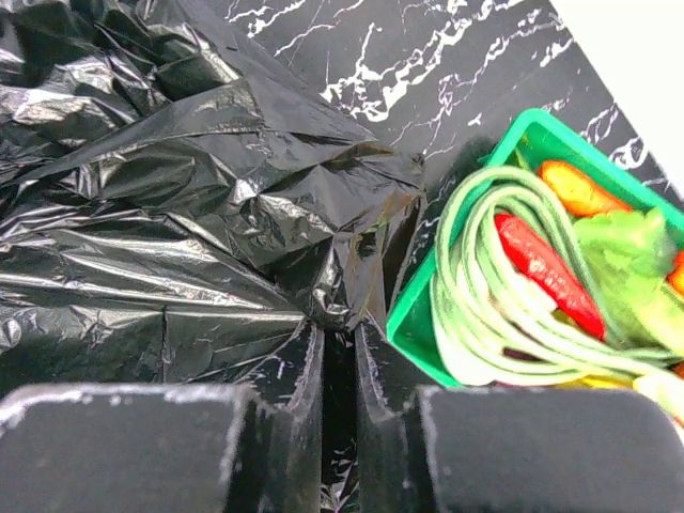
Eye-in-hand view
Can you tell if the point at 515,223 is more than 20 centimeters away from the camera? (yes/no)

Yes

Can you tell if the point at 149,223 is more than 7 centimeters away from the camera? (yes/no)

Yes

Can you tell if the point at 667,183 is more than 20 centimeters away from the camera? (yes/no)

Yes

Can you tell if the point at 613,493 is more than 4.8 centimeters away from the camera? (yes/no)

No

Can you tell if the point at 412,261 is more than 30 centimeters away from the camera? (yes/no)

Yes

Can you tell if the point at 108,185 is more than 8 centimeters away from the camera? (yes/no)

Yes

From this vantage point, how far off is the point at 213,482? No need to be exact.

3 centimeters

